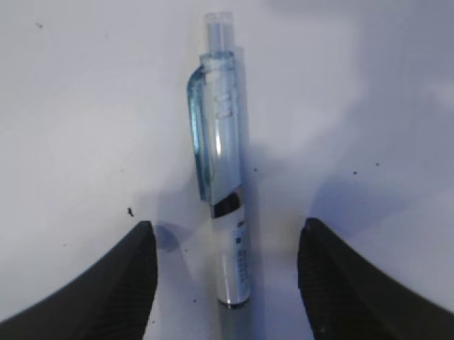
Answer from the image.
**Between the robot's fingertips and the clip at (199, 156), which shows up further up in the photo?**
the clip at (199, 156)

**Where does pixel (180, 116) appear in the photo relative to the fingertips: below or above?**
above

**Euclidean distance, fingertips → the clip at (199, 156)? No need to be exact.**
3 cm

